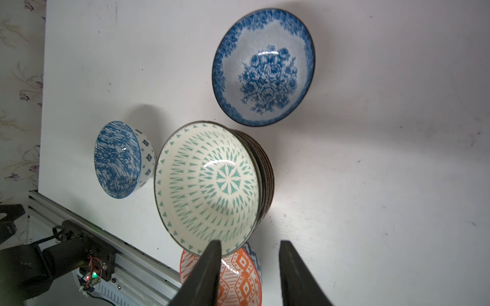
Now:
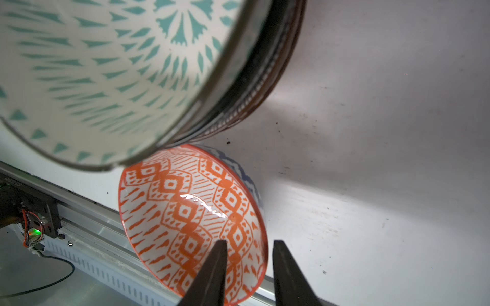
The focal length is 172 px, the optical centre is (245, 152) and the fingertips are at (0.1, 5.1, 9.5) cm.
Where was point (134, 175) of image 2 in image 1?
[190, 255]
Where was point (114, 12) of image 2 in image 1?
[200, 179]
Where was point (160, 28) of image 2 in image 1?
[217, 185]
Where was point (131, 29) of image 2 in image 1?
[205, 184]
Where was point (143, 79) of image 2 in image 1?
[209, 207]
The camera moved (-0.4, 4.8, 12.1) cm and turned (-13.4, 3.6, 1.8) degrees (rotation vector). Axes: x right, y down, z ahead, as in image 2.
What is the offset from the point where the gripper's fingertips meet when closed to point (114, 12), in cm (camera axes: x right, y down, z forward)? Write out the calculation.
Same point in image 1: (200, 179)
Lens distortion: small, but non-square pixels can throw off triangulation
Depth ≈ 8.9 cm
Right of the camera ≈ -6.9 cm
Down from the camera ≈ -6.8 cm
From the fingertips = (right, down, depth) - fingertips = (-6.9, -6.8, 8.9) - (0.1, 5.1, 9.5) = (-7.0, -11.9, -0.6) cm
Is that point where the fingertips would close? no
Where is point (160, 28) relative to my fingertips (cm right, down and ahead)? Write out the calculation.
Same point in image 1: (217, 185)
Lens distortion: small, but non-square pixels can throw off triangulation
Depth ≈ 9.8 cm
Right of the camera ≈ -4.9 cm
Down from the camera ≈ -6.6 cm
From the fingertips = (right, down, depth) - fingertips = (-4.9, -6.6, 9.8) - (0.1, 5.1, 9.5) = (-5.0, -11.7, 0.3) cm
Is that point where the fingertips would close? no
